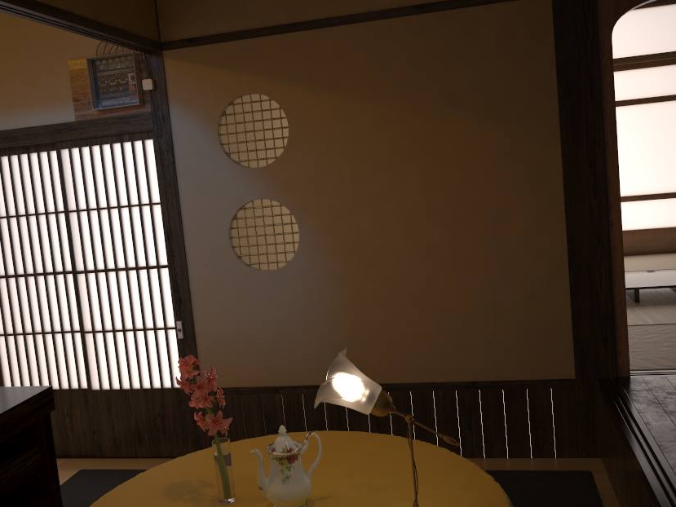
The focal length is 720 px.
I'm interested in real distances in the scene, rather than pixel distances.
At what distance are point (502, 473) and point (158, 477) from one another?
2.05 metres

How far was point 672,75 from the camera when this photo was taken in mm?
11432

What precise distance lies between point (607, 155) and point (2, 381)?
3933 mm

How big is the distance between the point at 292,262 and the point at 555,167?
1519 millimetres

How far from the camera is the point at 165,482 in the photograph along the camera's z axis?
7.94 ft

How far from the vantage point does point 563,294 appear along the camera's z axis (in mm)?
3870

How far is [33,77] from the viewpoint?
4291mm

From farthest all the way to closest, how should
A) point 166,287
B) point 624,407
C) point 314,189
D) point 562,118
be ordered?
point 166,287 > point 314,189 > point 562,118 > point 624,407

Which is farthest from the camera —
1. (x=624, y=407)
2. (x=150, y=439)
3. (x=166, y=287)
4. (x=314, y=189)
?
(x=166, y=287)

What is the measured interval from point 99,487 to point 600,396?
2.80m

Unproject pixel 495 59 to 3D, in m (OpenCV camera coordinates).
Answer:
(0.82, -1.01, 3.77)

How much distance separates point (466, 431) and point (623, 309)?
107cm

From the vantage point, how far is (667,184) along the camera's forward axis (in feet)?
37.9

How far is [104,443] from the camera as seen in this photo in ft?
14.9

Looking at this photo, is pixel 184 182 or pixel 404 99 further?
pixel 184 182

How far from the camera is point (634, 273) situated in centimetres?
674

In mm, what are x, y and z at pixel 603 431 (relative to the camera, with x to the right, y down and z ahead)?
(1367, 919, 3795)

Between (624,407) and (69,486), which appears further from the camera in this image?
(69,486)

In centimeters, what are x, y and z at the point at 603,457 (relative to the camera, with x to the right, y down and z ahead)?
(139, 107, 384)

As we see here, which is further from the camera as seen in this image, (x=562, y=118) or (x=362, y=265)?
(x=362, y=265)

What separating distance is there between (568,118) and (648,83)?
8.82 metres

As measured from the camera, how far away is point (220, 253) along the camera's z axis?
421cm

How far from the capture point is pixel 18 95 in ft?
14.2
